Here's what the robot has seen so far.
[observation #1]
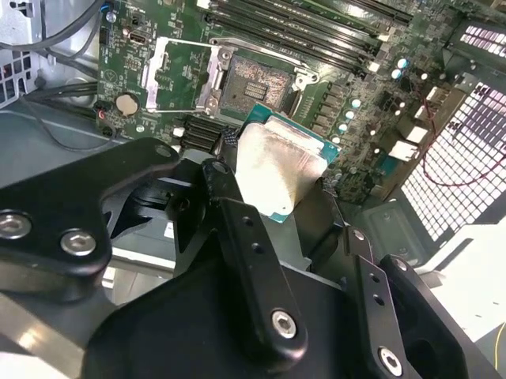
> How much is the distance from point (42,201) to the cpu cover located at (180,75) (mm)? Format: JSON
{"answer_mm": 246}
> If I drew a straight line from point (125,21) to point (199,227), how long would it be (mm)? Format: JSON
{"answer_mm": 239}
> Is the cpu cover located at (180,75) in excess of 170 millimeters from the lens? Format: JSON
{"answer": true}
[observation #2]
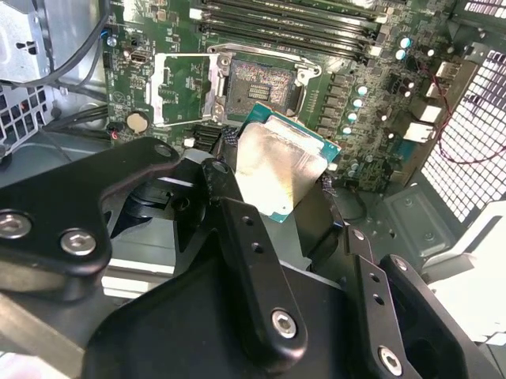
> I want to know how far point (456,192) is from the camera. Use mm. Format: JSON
{"answer_mm": 248}
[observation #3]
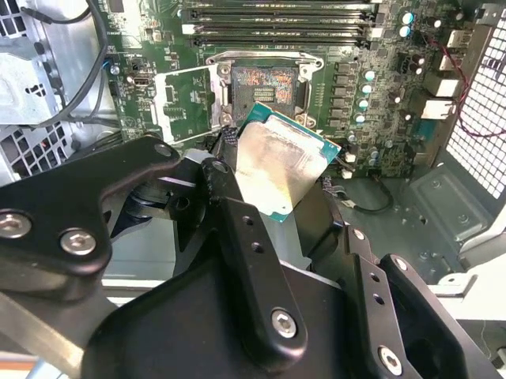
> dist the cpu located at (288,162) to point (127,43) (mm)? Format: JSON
{"answer_mm": 208}
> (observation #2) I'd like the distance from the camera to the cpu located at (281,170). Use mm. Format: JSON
{"answer_mm": 143}
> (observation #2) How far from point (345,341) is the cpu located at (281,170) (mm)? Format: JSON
{"answer_mm": 84}
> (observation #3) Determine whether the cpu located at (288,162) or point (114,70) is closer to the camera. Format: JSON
{"answer": "cpu located at (288,162)"}
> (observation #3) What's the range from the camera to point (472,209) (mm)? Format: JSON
{"answer_mm": 230}
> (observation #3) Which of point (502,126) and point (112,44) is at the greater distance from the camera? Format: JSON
{"answer": "point (112,44)"}
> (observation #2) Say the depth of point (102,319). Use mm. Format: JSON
{"answer_mm": 60}
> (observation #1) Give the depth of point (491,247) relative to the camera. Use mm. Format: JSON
{"answer_mm": 219}
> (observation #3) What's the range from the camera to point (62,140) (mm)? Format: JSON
{"answer_mm": 320}
